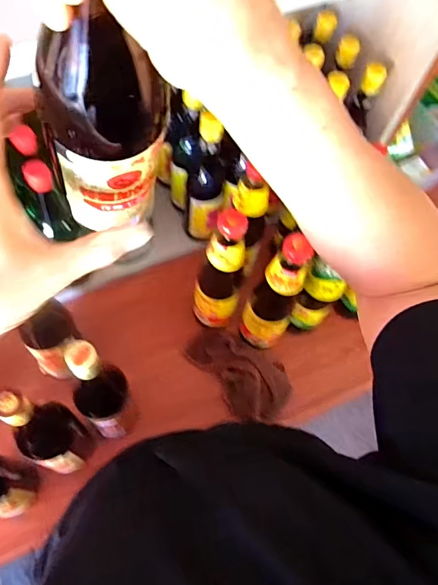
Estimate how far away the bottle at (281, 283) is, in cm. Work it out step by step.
Opposite edges: (307, 240), (250, 345)
Physical size ≈ 17.2 cm
Size in pixels = √((307 − 250)² + (345 − 240)²) = 119 px
Focal length ≈ 430 px
Distance = focal length × physical size / size in pixels = 430 × 17.2 / 119 = 62.2 cm
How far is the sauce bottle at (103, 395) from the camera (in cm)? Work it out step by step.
Opposite edges: (85, 340), (108, 439)
Physical size ≈ 12.6 cm
Size in pixels = √((108 − 85)² + (439 − 340)²) = 102 px
Distance = focal length × physical size / size in pixels = 430 × 12.6 / 102 = 53.1 cm
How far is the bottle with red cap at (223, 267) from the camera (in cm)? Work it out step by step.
Opposite edges: (233, 207), (210, 328)
Physical size ≈ 17.9 cm
Size in pixels = √((233 − 210)² + (328 − 207)²) = 123 px
Distance = focal length × physical size / size in pixels = 430 × 17.9 / 123 = 62.6 cm
